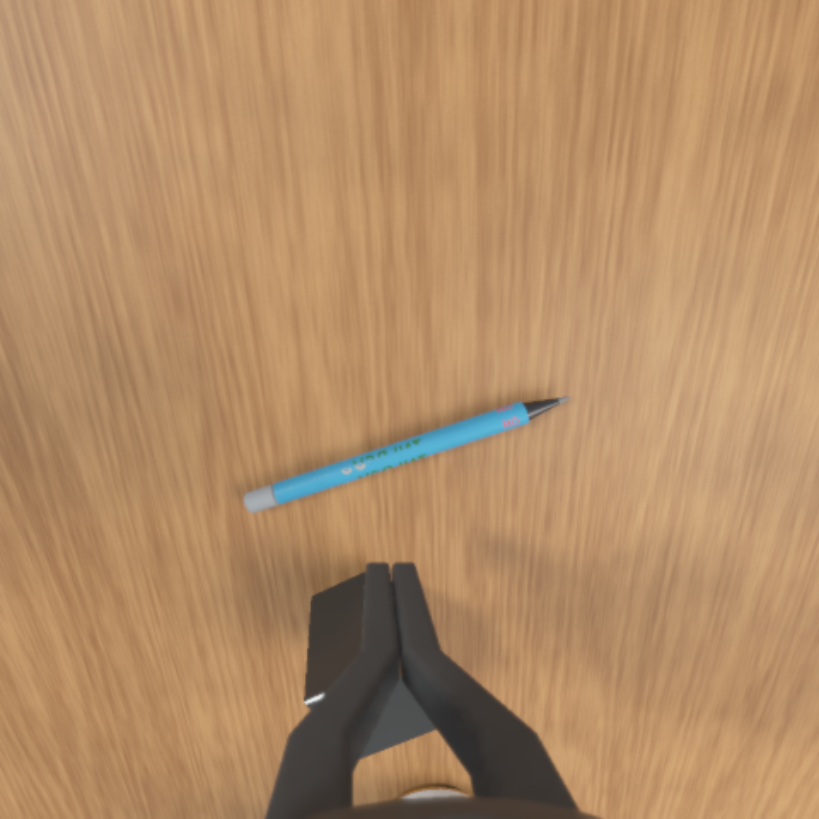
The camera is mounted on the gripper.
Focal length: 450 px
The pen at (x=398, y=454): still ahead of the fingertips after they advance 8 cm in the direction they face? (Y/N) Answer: N.
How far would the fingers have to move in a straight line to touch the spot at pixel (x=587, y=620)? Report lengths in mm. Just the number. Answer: 122
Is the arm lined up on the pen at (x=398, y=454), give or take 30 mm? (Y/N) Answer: Y.
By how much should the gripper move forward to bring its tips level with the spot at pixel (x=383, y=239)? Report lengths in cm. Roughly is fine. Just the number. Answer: 5
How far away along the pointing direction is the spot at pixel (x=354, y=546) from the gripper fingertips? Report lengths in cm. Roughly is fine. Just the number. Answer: 5
